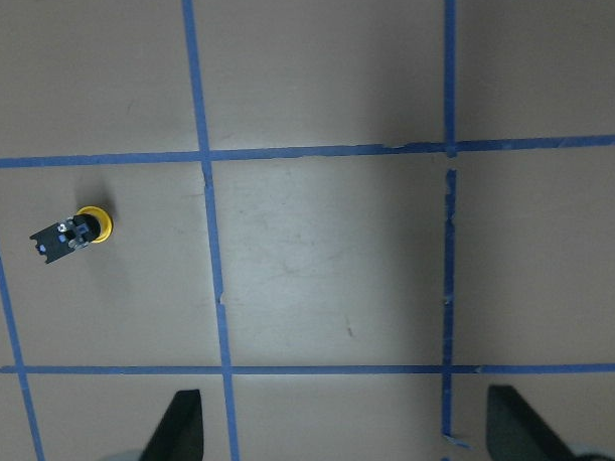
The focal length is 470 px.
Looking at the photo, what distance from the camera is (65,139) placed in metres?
0.47

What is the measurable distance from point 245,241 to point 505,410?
379 millimetres

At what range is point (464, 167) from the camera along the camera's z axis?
456mm

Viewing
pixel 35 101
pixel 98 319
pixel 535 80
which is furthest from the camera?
pixel 98 319

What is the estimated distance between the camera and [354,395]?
523mm

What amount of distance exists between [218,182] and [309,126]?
108 mm

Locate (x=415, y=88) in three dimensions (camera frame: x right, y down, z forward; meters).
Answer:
(0.102, -0.134, 0.441)

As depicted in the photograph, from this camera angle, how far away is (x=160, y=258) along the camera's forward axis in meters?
0.50

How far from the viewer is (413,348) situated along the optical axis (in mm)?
506

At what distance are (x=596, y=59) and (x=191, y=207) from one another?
0.41 meters

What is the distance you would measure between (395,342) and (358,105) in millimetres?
252

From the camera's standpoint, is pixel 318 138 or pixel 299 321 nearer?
pixel 318 138

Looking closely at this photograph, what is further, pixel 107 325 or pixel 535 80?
pixel 107 325

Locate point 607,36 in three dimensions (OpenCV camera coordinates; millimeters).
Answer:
(271, -175, 420)

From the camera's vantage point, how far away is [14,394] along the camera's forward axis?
0.55 metres

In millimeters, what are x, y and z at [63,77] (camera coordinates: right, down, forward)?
(-239, -151, 456)

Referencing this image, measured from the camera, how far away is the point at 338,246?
1.584 ft

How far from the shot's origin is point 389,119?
0.45 metres

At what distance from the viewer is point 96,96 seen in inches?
18.08

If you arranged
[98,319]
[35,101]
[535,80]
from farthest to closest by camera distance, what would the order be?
[98,319], [35,101], [535,80]

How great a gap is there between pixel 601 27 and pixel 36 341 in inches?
26.03

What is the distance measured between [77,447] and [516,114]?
2.020ft
